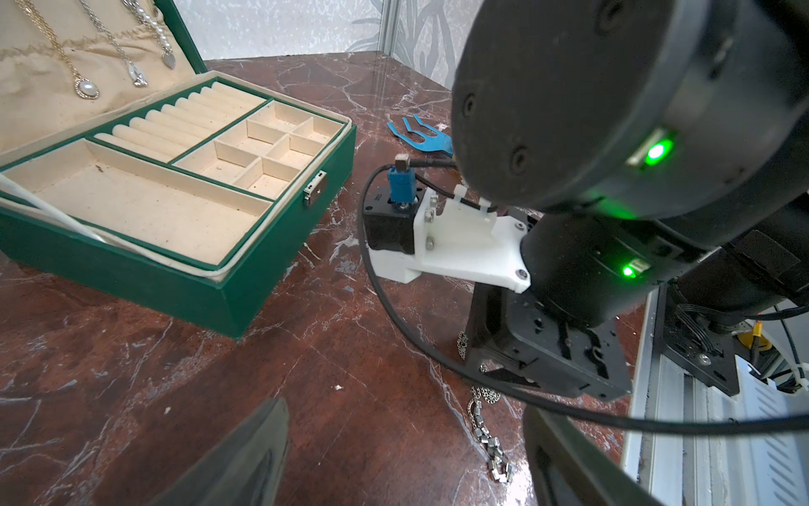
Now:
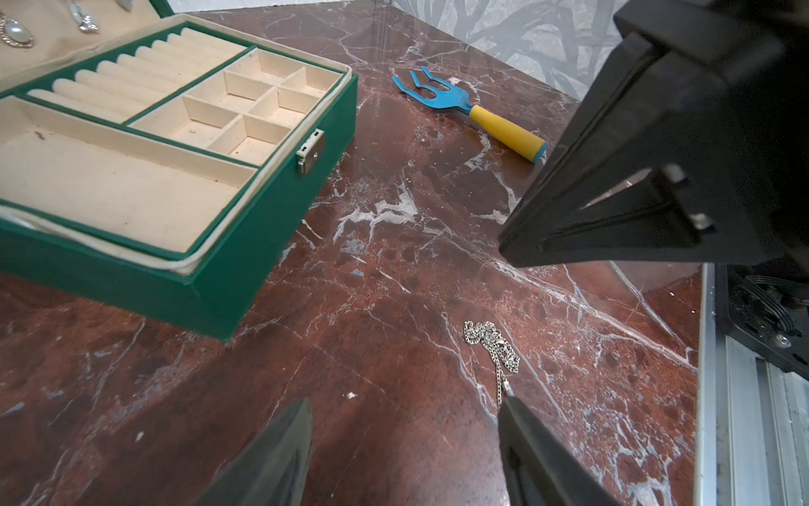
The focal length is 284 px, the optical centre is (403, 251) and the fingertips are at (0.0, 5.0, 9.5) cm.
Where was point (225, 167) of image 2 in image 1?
[247, 200]
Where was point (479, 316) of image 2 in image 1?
[449, 328]
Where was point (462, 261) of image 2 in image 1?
[437, 283]
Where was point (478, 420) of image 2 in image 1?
[442, 412]
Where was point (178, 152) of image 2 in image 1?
[209, 186]
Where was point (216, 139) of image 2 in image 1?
[240, 177]
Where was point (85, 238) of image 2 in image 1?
[143, 251]
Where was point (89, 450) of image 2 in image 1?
[128, 418]
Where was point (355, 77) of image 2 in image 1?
[354, 127]
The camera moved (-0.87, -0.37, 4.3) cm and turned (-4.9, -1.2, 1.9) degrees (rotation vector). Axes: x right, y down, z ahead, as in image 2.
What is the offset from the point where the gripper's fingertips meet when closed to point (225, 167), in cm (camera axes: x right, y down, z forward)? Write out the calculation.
Match in image 1: (247, 200)
Lens distortion: small
Corrected for the turn = (247, 200) rotated by (4.9, 1.2, -1.9) degrees = (250, 180)
Disparity in x = 250 - 225 = 25 px
Pixels from centre = 250 - 403 = -153 px
Depth = (focal length · move right - pixels from centre · move ahead) / disparity = (284 · (-0.87) - (-153) · 4.3) / 25 = (-247.08 - (-657.9)) / 25 = 410.82 / 25 = 16.4 cm
Right of the camera ≈ -10.3 cm
Down from the camera ≈ -4.6 cm
From the fingertips = (right, down, depth) - fingertips = (-10.3, -4.6, 16.4) - (0.0, 5.0, 9.5) = (-10.3, -9.6, 6.9) cm
Would closing now pinch that exact spot? no
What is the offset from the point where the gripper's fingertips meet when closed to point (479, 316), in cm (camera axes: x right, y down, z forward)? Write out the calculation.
Match in image 1: (449, 328)
Lens distortion: small
Corrected for the turn = (449, 328) rotated by (4.9, 1.2, -1.9) degrees = (456, 301)
Disparity in x = 456 - 479 = -23 px
Pixels from centre = 456 - 403 = 53 px
Depth = (focal length · move right - pixels from centre · move ahead) / disparity = (284 · (-0.87) - 53 · 4.3) / (-23) = (-247.08 - 227.9) / (-23) = -474.98 / (-23) = 20.7 cm
Right of the camera ≈ 5.6 cm
Down from the camera ≈ 4.4 cm
From the fingertips = (right, down, depth) - fingertips = (5.6, 4.4, 20.7) - (0.0, 5.0, 9.5) = (5.6, -0.6, 11.2) cm
Would closing now pinch that exact spot? no
